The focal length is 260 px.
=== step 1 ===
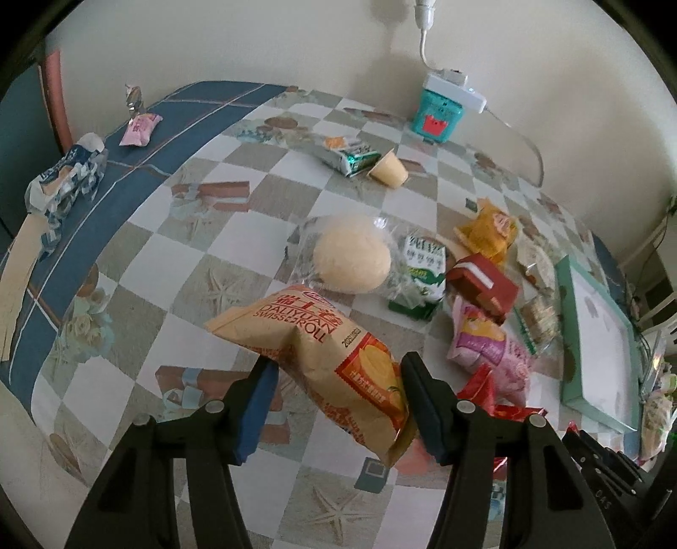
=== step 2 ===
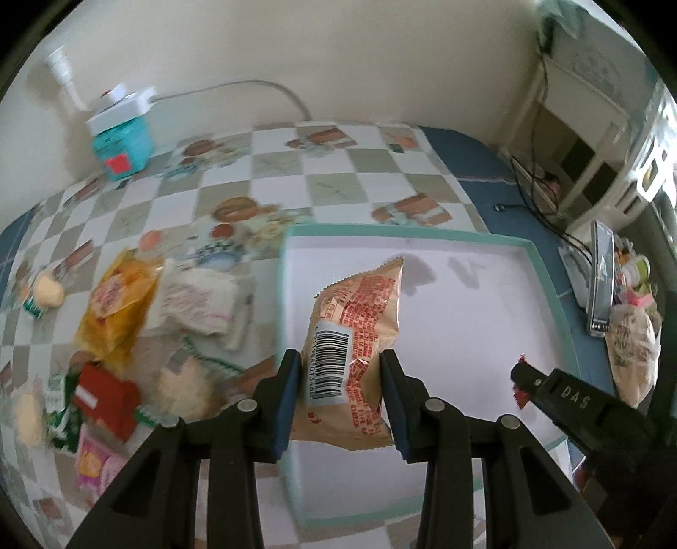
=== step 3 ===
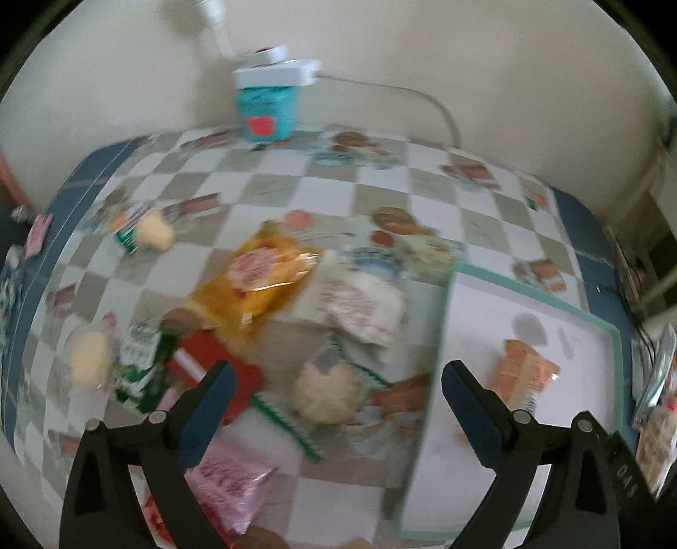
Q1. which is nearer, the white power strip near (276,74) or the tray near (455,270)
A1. the tray

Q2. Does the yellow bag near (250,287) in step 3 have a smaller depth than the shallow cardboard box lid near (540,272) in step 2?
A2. yes

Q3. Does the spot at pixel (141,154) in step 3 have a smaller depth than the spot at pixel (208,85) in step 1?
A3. yes

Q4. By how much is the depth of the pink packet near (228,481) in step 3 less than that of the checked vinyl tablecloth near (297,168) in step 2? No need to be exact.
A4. 7 inches

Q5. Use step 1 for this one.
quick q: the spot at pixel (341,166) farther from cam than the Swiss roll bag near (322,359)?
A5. yes

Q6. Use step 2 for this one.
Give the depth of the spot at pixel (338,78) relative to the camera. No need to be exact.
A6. 12 inches

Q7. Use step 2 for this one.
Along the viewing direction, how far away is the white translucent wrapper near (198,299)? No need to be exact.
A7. 7 inches

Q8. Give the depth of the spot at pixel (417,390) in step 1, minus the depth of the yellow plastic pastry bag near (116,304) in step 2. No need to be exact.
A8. -3 inches

